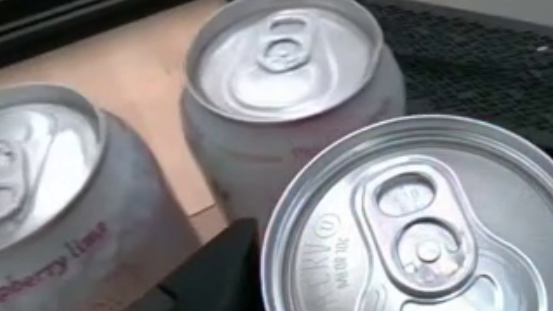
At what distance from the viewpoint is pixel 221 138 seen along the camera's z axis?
15.1cm

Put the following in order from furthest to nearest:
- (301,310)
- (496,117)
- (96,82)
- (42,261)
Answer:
(496,117), (96,82), (42,261), (301,310)

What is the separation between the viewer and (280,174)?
0.148 m

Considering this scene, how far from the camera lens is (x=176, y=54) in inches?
16.95

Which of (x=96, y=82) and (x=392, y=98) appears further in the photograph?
(x=96, y=82)

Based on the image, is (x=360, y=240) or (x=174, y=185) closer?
(x=360, y=240)

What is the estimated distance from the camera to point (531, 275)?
0.266 feet

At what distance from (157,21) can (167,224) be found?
1.072ft

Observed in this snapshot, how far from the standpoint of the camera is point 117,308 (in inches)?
6.16

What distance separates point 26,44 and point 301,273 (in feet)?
1.361

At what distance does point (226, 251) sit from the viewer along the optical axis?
9.1cm

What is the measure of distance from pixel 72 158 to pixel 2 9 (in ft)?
1.267

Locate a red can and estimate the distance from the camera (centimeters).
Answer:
[428,271], 8.4 centimeters

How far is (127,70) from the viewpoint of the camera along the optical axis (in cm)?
42.9

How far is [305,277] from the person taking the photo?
0.090 m

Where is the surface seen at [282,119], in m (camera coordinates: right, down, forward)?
(0.002, -0.009, 0.142)

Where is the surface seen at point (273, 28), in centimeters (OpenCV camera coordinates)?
(0.0, -3.6, 16.4)

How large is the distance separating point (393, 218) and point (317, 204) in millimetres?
14
